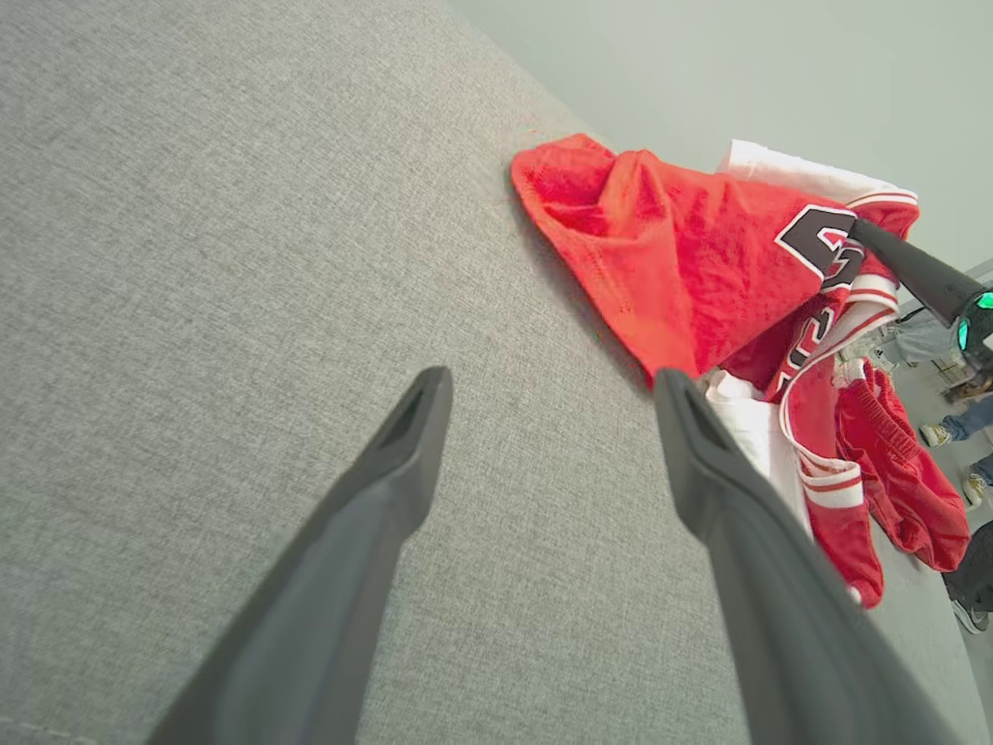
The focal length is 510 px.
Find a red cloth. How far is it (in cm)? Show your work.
Pixel: (920, 513)
Opposite edges: (845, 387), (954, 568)
Span in the image = sqrt((954 - 845)^2 + (568 - 387)^2) = 211 px
True span ≈ 17.6 cm
Distance from the camera = focal length * true span / span in the image = 510 * 17.6 / 211 = 42.5 cm
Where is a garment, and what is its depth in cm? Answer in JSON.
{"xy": [726, 275], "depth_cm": 29.5}
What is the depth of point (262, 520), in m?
0.14
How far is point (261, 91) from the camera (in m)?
0.19
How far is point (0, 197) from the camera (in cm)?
12.9
